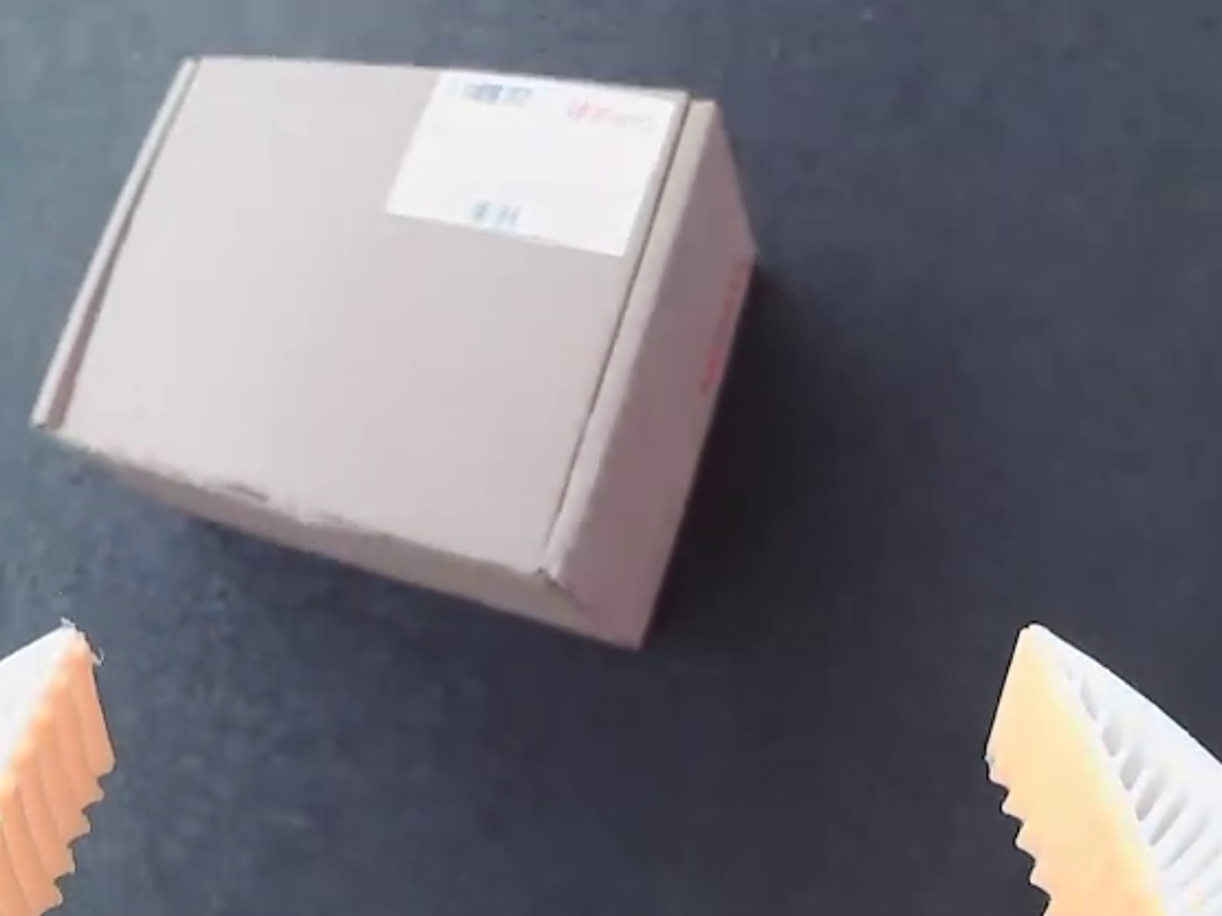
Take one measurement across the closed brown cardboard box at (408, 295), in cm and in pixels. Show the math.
Actual span: about 19.4 cm
Edge pixels: (116, 207), (719, 390)
Span in the image = sqrt((719 - 116)^2 + (390 - 207)^2) = 630 px
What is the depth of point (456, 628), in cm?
37.5
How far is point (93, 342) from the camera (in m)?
0.339
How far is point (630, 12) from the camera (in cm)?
43.1
